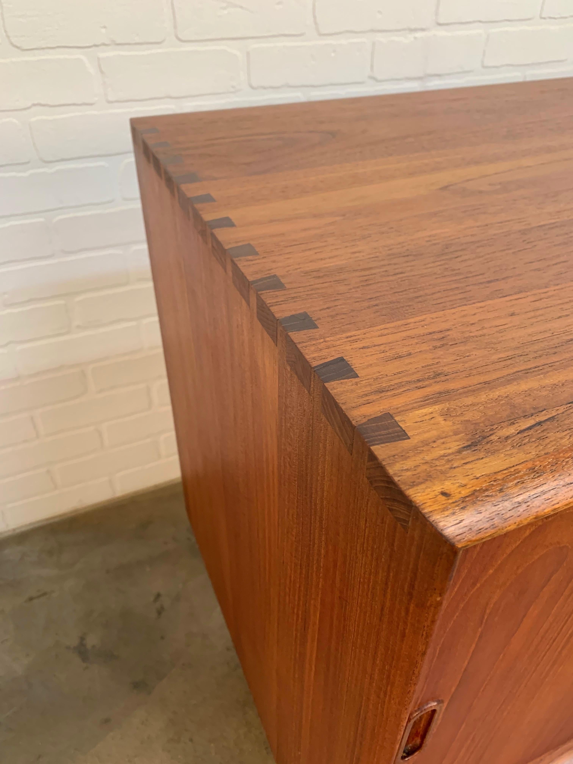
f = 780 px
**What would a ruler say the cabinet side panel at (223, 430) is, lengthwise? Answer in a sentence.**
The longest visible dimension of the cabinet side panel at (223, 430) is 72.0 centimetres.

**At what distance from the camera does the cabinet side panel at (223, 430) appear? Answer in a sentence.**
The cabinet side panel at (223, 430) appears at a camera distance of 90.5 centimetres.

